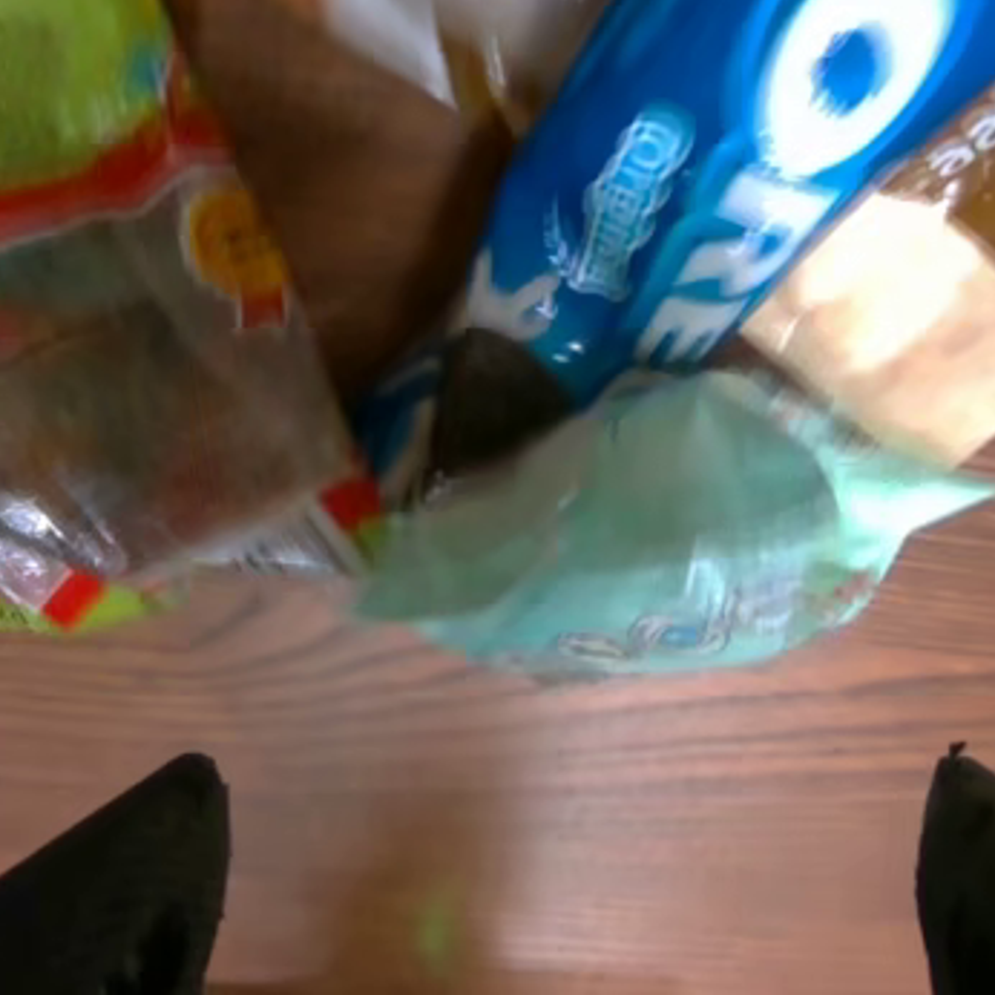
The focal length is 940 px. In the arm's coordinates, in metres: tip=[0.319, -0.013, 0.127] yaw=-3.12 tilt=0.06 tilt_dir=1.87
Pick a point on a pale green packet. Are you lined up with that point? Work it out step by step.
Pale green packet: pixel (657, 490)
Where the gripper would land: (551, 490)
Error right in the image: about 0.016 m
Error up in the image: about 0.006 m
Image right, in the arm's axes = (cos(yaw), sin(yaw)) = (cos(-3.12), sin(-3.12)) = (-1.000, -0.022)
Image up, in the arm's axes = (-sin(yaw), cos(yaw)) = (0.022, -1.000)
Move = error right * image right + error up * image up = 0.016 * (-1.000, -0.022) + 0.006 * (0.022, -1.000) = (-0.016, -0.006) m
Goal = tip + move = (0.319, -0.013) + (-0.016, -0.006) = (0.303, -0.019) m
Distance to move = sqrt((-0.016)^2 + (-0.006)^2) = 0.017 m
Lined up (within 0.02 m)? 0.017 < 0.02, so yes
